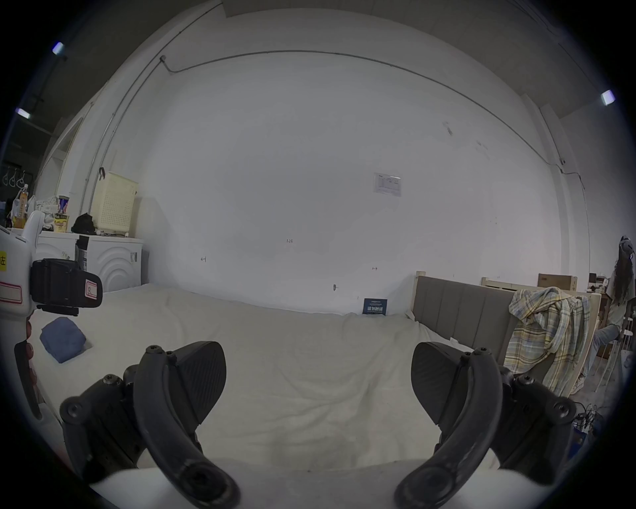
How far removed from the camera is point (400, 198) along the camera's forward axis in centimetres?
130.9

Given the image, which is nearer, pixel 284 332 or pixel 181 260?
pixel 284 332

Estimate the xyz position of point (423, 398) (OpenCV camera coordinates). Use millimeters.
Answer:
(55, 75, 69)

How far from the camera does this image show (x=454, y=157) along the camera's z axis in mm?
1331

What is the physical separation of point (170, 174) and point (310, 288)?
1601mm

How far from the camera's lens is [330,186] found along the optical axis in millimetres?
1292

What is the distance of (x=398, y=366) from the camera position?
55.4cm

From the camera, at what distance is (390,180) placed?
1.31 meters

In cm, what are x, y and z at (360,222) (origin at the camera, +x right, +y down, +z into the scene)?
(30.4, -22.8, 129.7)

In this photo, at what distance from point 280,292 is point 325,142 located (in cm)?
116.6

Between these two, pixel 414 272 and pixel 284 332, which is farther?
pixel 414 272

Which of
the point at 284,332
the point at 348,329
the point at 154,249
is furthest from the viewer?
the point at 154,249

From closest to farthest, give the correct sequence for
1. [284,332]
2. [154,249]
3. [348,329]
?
[284,332]
[348,329]
[154,249]

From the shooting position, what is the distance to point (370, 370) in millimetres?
541

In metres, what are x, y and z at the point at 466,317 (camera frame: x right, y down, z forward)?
(0.688, 0.290, 0.660)

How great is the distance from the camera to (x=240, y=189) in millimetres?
1272

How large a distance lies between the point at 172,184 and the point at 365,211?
1.65m

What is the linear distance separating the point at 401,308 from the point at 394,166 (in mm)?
1102

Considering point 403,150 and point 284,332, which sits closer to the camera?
point 284,332

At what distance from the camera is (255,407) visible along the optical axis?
0.34 m

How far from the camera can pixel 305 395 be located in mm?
409

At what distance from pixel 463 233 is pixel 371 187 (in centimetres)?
93.2

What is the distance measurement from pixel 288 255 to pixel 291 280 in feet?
0.55
